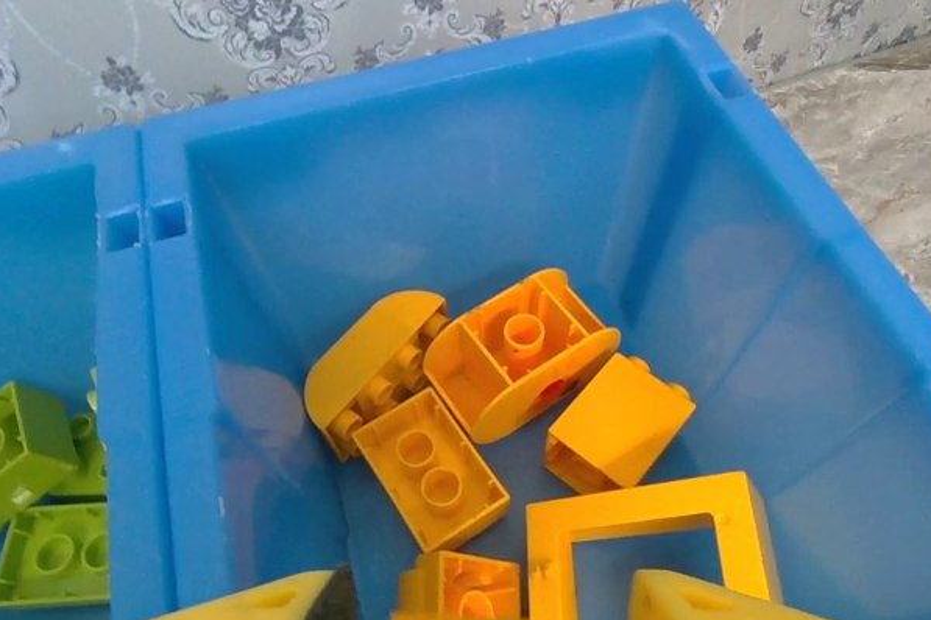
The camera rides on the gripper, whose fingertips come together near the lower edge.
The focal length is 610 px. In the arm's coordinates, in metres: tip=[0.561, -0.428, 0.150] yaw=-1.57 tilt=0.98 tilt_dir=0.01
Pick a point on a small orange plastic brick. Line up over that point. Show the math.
Small orange plastic brick: at (506, 362)
Where the gripper would land: (488, 611)
Gap right in the picture ~ 0.005 m
Gap up in the picture ~ 0.090 m
Picture right, in the arm's axes = (cos(yaw), sin(yaw)) = (cos(-1.57), sin(-1.57)) = (0.001, -1.000)
Picture up, in the arm's axes = (-sin(yaw), cos(yaw)) = (1.000, 0.001)
Move = gap right * picture right + gap up * picture up = 0.005 * (0.001, -1.000) + 0.090 * (1.000, 0.001) = (0.090, -0.005) m
Target = tip + move = (0.561, -0.428) + (0.090, -0.005) = (0.651, -0.433) m
Distance to move = sqrt(0.090**2 + (-0.005)**2) = 0.090 m
Lined up to begin with (within 0.02 m)? 0.090 >= 0.02, so no
